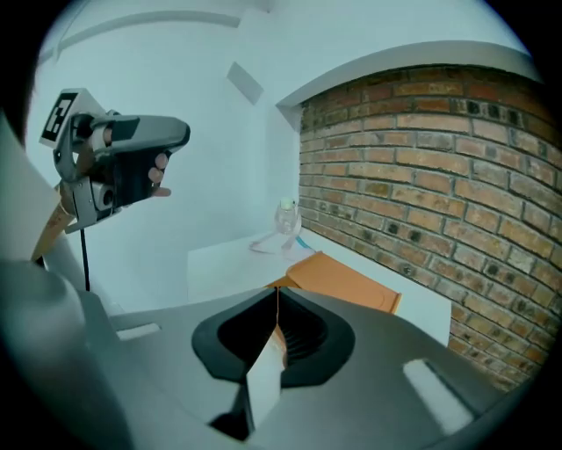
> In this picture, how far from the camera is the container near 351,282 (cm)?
It's about 27.1 cm away.
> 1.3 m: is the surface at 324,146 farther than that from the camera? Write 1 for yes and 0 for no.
0
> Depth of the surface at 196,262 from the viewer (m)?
I'd say 0.438 m.
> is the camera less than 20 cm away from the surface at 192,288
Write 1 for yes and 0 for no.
0
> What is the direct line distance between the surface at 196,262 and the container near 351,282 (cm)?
They're about 51.1 cm apart.
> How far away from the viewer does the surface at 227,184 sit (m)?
The surface at 227,184 sits about 0.671 m away.
